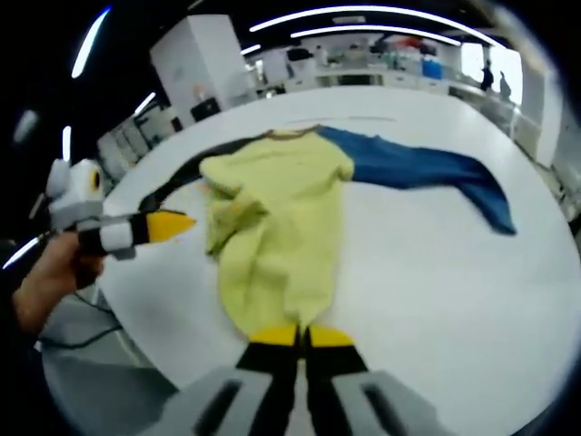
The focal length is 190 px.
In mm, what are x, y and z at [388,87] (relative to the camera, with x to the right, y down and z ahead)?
(445, -736, 645)

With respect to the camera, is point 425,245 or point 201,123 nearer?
point 425,245

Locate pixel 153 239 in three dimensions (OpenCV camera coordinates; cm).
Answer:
(-14.8, 0.2, 15.5)

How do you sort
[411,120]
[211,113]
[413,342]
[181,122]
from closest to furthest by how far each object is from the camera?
1. [413,342]
2. [411,120]
3. [211,113]
4. [181,122]

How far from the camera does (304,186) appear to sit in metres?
0.23

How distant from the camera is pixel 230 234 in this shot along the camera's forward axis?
199 millimetres

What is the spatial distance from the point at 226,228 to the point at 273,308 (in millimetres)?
103

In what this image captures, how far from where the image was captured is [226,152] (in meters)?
0.37

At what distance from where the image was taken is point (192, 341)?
149mm

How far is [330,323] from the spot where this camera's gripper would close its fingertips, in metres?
0.02

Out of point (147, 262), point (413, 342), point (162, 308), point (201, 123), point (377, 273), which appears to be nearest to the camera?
point (413, 342)

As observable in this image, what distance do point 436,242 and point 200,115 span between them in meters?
2.94

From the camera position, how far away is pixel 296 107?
57.0 centimetres

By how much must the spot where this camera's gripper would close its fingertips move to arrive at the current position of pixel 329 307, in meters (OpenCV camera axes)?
(0.014, 0.001, 0.016)

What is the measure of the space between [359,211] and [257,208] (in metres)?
0.11

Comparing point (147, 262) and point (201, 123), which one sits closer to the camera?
point (147, 262)

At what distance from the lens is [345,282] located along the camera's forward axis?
15.5 centimetres

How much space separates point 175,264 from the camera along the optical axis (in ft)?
0.73

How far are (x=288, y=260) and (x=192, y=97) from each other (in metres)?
3.15

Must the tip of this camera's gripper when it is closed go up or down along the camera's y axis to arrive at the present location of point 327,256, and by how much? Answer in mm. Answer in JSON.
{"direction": "up", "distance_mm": 38}

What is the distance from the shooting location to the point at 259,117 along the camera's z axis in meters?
0.60

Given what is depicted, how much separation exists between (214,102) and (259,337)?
114.71 inches

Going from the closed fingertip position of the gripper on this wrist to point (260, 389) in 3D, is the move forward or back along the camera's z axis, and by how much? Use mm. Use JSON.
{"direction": "back", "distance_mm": 76}

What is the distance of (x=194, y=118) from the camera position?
2046 mm

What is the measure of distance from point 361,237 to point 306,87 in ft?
7.84

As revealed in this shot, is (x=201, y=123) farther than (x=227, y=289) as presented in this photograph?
Yes

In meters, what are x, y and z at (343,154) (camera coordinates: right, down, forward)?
(0.071, -0.129, 0.274)
